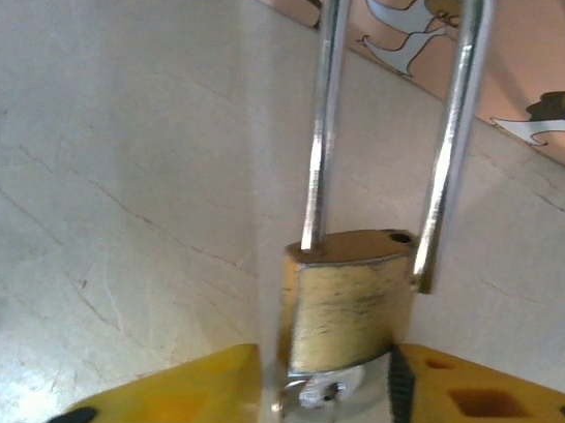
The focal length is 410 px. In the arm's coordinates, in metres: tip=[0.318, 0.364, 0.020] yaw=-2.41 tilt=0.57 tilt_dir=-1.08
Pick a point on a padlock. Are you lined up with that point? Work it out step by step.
Padlock: pixel (345, 301)
Going straight down, the gripper lands at: (327, 367)
Gap right in the picture ≈ 0.000 m
Gap up in the picture ≈ 0.017 m
Picture right, in the arm's axes = (cos(yaw), sin(yaw)) = (cos(-2.41), sin(-2.41)) = (-0.744, -0.668)
Picture up, in the arm's axes = (-sin(yaw), cos(yaw)) = (0.668, -0.744)
Move = gap right * picture right + gap up * picture up = 0.000 * (-0.744, -0.668) + 0.017 * (0.668, -0.744) = (0.011, -0.013) m
Goal = tip + move = (0.318, 0.364) + (0.011, -0.013) = (0.329, 0.351) m
Distance to move = sqrt(0.011^2 + (-0.013)^2) = 0.017 m
Lined up (within 0.02 m)? 0.017 < 0.02, so yes
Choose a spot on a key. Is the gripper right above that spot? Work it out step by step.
Key: pixel (310, 404)
Going straight down, the gripper lands at: (327, 367)
Gap right in the picture ≈ -0.003 m
Gap up in the picture ≈ -0.009 m
Picture right, in the arm's axes = (cos(yaw), sin(yaw)) = (cos(-2.41), sin(-2.41)) = (-0.744, -0.668)
Picture up, in the arm's axes = (-sin(yaw), cos(yaw)) = (0.668, -0.744)
Move = gap right * picture right + gap up * picture up = -0.003 * (-0.744, -0.668) + (-0.009) * (0.668, -0.744) = (-0.004, 0.009) m
Goal = tip + move = (0.318, 0.364) + (-0.004, 0.009) = (0.314, 0.373) m
Distance to move = sqrt((-0.004)^2 + 0.009^2) = 0.010 m
Lined up (within 0.02 m)? 0.010 < 0.02, so yes
